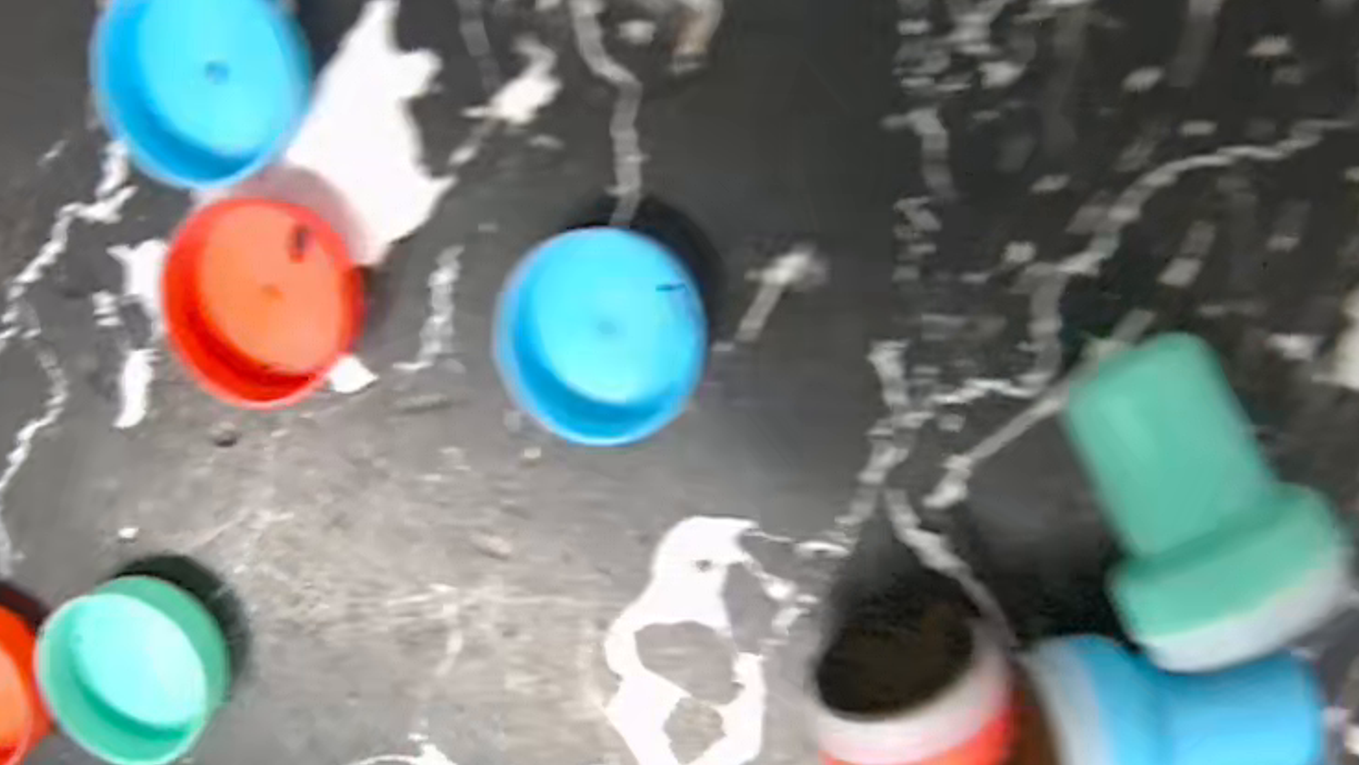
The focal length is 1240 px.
**How far is the red cap at (257, 257) from where the picture was taken? In millimetres, please.**
About 171mm.

**Would you say the red cap at (257, 257) is wider than 40mm? Reply YES or NO.**
NO.

